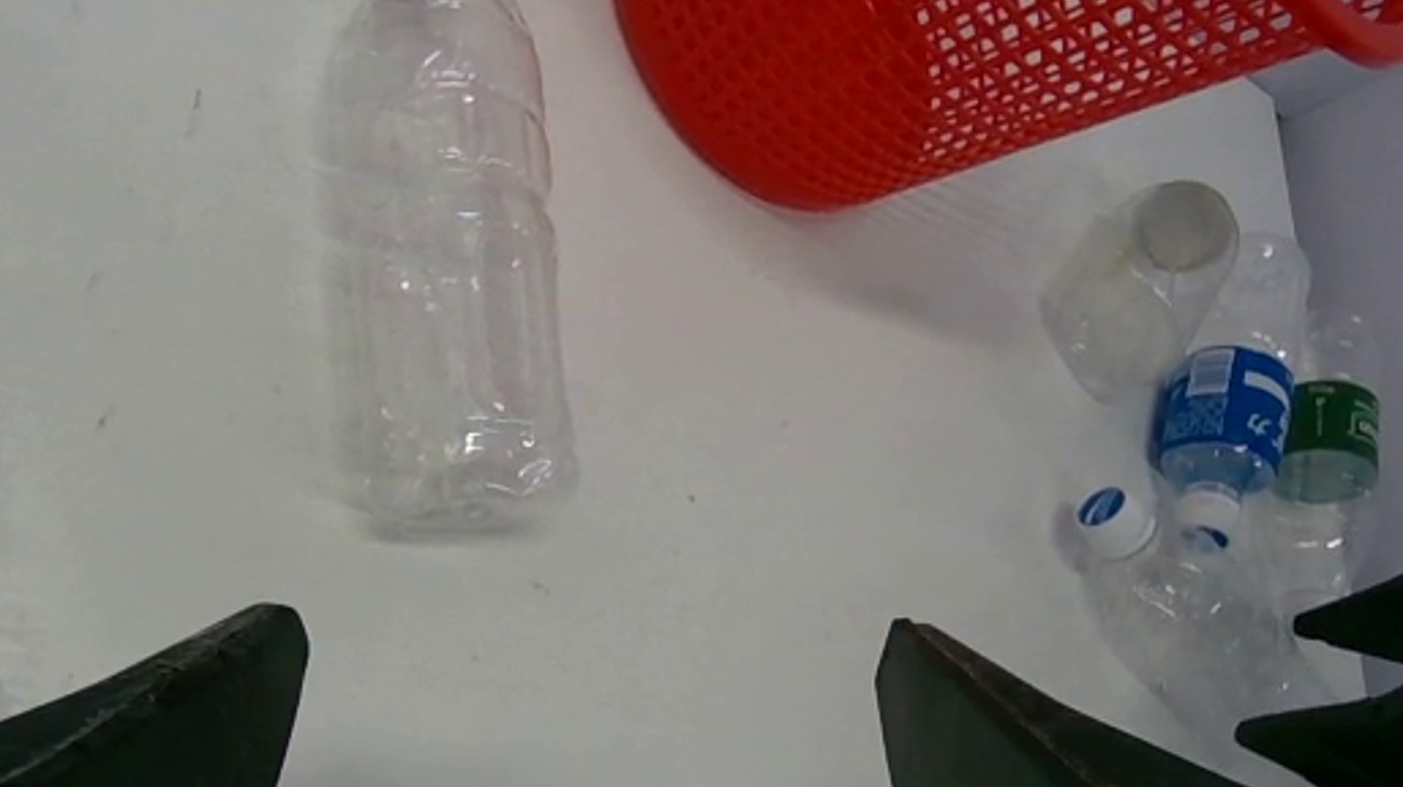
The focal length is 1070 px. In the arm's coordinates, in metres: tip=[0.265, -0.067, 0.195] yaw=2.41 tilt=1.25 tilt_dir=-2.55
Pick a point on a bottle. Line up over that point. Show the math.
Bottle: at (439, 153)
Spot straight below the gripper: (214, 731)
Offset right in the image ≈ 0.050 m
Offset up in the image ≈ 0.196 m
Image right, in the arm's axes = (cos(yaw), sin(yaw)) = (cos(2.41), sin(2.41)) = (-0.744, 0.668)
Image up, in the arm's axes = (-sin(yaw), cos(yaw)) = (-0.668, -0.744)
Move = offset right · image right + offset up · image up = 0.050 · (-0.744, 0.668) + 0.196 · (-0.668, -0.744) = (-0.168, -0.112) m
Goal = tip + move = (0.265, -0.067) + (-0.168, -0.112) = (0.097, -0.179) m
Distance to move = √((-0.168)² + (-0.112)²) = 0.202 m
Lined up before the move (within 0.02 m)? 0.202 ≥ 0.02, so no
